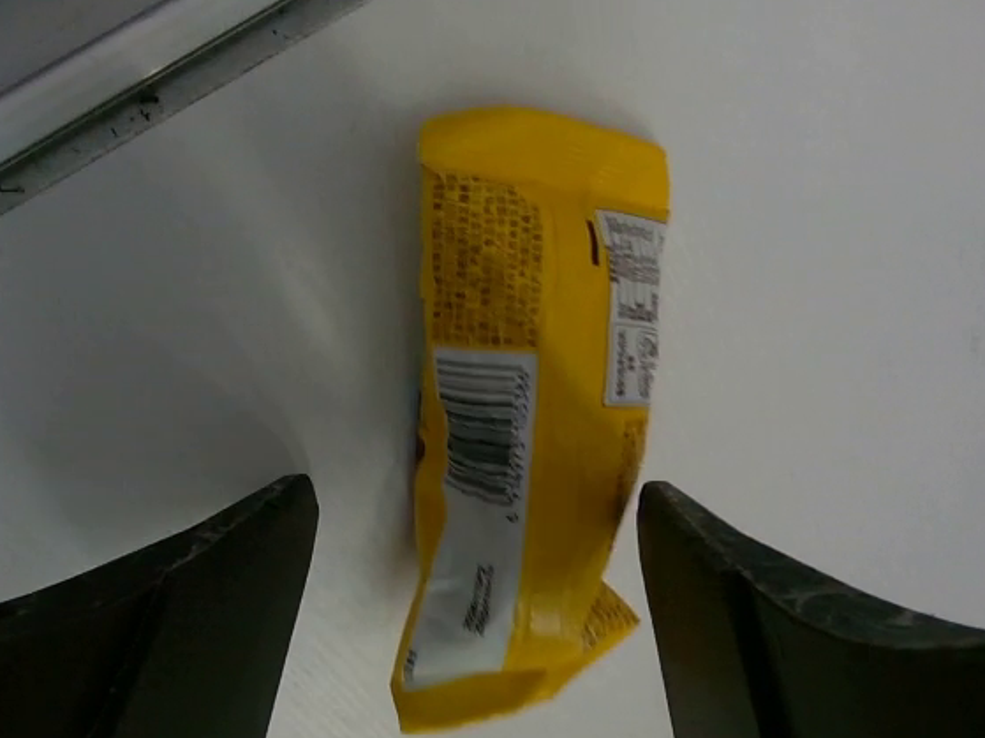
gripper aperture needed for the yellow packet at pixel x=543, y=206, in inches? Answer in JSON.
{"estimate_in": 1.9}
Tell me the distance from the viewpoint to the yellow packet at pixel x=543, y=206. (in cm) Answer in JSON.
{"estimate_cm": 12.9}
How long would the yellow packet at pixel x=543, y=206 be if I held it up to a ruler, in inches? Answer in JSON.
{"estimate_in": 5.0}
